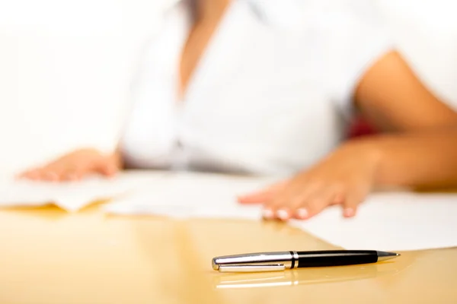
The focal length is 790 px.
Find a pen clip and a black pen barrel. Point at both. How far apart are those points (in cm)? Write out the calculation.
Pen clip: pixel (251, 267), depth ≈ 57.6 cm
Black pen barrel: pixel (336, 258), depth ≈ 58.8 cm
Offset in the image plane ≈ 6.3 cm
Depth offset = 58.8 - 57.6 = 1.2 cm
Straight-line distance = √(offset in the image plane² + depth offset²) = √(6.3² + 1.2²) = 6.4 cm
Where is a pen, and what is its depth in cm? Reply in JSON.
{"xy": [296, 259], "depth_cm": 58.4}
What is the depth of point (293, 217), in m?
0.790
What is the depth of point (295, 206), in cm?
81.2
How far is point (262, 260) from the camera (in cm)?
57.9
